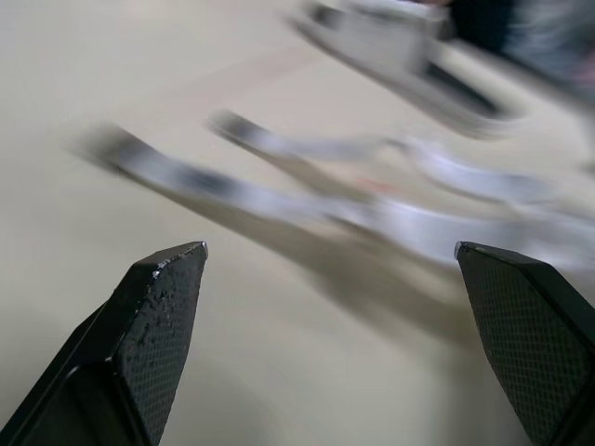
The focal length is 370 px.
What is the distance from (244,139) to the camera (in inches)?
8.79

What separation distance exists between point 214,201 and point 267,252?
0.124ft

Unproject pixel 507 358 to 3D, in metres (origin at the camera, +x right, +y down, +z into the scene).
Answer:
(0.045, 0.029, 0.077)

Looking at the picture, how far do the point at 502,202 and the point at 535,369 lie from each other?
9.41 inches

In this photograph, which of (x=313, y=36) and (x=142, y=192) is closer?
(x=142, y=192)

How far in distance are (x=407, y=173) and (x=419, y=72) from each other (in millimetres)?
169

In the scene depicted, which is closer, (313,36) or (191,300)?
(191,300)

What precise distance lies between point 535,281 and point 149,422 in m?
0.077

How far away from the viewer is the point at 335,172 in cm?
22.9

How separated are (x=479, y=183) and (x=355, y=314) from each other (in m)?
0.186

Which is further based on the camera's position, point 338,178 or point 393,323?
point 338,178

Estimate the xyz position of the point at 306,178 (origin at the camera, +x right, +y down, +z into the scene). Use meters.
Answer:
(0.004, -0.027, 0.214)

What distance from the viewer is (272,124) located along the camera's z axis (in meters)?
0.245

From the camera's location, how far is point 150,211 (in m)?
0.160

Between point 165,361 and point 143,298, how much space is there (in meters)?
0.016

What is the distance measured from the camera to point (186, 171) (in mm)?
185

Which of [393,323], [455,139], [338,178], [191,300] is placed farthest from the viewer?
[455,139]

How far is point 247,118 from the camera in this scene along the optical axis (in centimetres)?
24.1

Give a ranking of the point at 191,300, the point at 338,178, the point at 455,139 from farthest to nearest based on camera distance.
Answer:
the point at 455,139
the point at 338,178
the point at 191,300

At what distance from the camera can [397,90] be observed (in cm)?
37.8

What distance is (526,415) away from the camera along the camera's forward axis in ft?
0.229

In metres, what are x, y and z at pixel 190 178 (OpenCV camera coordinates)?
(-0.055, -0.023, 0.181)

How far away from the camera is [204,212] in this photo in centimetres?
16.9
